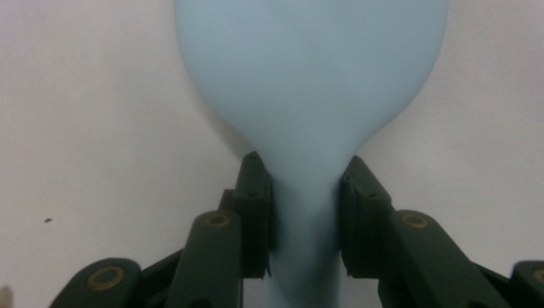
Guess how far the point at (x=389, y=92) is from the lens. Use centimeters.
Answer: About 7.6 cm
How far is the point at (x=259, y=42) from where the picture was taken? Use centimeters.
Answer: About 7.0 cm
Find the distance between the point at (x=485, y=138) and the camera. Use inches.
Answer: About 4.3 in
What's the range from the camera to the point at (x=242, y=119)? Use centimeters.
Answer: About 7.4 cm
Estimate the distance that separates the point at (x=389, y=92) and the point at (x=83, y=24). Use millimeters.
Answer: About 113 mm
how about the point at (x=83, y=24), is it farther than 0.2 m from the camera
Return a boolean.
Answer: False
